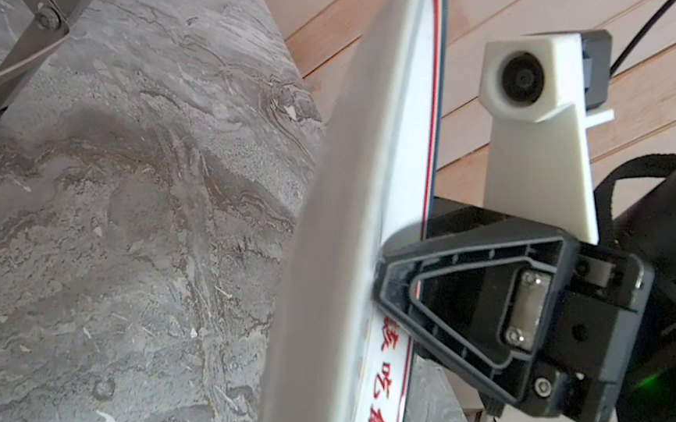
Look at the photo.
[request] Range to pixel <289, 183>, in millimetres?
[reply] 493 millimetres
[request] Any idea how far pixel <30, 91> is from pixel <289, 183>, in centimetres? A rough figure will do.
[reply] 25 centimetres
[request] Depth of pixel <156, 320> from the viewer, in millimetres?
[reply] 303 millimetres
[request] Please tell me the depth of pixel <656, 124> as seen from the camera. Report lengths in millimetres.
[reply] 568 millimetres
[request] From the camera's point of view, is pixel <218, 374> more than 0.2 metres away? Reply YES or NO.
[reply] YES
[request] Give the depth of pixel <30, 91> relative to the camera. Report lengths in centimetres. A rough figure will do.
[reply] 28 centimetres
